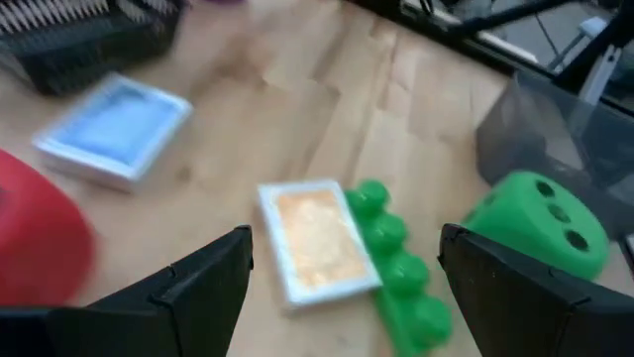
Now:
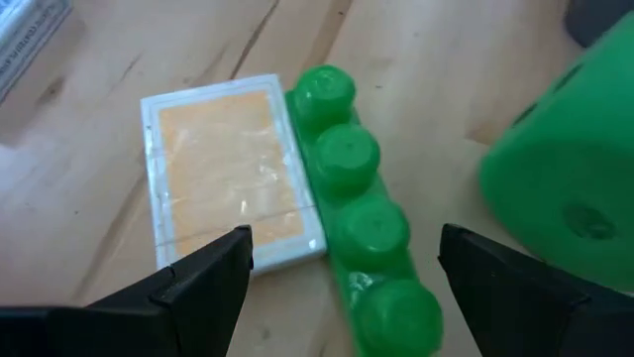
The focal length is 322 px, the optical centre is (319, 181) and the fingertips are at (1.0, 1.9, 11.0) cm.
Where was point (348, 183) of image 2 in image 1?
[392, 243]
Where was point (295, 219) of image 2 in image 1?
[360, 266]
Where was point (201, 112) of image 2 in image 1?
[298, 199]
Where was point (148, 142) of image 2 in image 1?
[270, 214]
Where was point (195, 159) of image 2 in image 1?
[299, 227]
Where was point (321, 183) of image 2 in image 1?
[374, 246]
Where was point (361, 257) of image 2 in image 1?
[402, 287]
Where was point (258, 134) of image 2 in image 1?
[332, 215]
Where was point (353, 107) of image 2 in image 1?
[388, 204]
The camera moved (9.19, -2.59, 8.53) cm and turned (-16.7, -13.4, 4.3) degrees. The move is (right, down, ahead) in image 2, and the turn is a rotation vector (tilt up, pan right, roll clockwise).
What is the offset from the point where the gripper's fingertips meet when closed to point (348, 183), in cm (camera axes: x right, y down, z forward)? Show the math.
In image 1: (392, 243)
Lens distortion: small
Without the rotation = (392, 243) rotated by (16.7, 13.4, -4.3) degrees = (478, 140)
Disparity in x = 478 - 348 = 130 px
Pixels from centre = 478 - 319 = 159 px
Depth = (focal length * move right - pixels from centre * move ahead) / disparity = (322 * 9.19 - 159 * 8.53) / 130 = (2959.18 - 1356.27) / 130 = 1602.91 / 130 = 12.3 cm
Right of the camera = (x - centre x) * depth / focal length = (348 - 319) * 12.3 / 322 = 1.1 cm
Down from the camera = (y - centre y) * depth / focal length = (183 - 181) * 12.3 / 322 = 0.1 cm
From the fingertips = (right, down, depth) - fingertips = (1.1, 0.1, 12.3) - (1.0, 1.9, 11.0) = (0.1, -1.8, 1.3) cm
Between the fingers? no
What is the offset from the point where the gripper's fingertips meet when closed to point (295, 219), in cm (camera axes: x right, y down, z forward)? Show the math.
In image 1: (360, 266)
Lens distortion: small
Without the rotation = (360, 266) rotated by (16.7, 13.4, -4.3) degrees = (441, 166)
Disparity in x = 441 - 295 = 146 px
Pixels from centre = 441 - 319 = 122 px
Depth = (focal length * move right - pixels from centre * move ahead) / disparity = (322 * 9.19 - 122 * 8.53) / 146 = (2959.18 - 1040.66) / 146 = 1918.52 / 146 = 13.1 cm
Right of the camera = (x - centre x) * depth / focal length = (295 - 319) * 13.1 / 322 = -1.0 cm
Down from the camera = (y - centre y) * depth / focal length = (219 - 181) * 13.1 / 322 = 1.5 cm
From the fingertips = (right, down, depth) - fingertips = (-1.0, 1.5, 13.1) - (1.0, 1.9, 11.0) = (-2.0, -0.4, 2.1) cm
Between the fingers? no
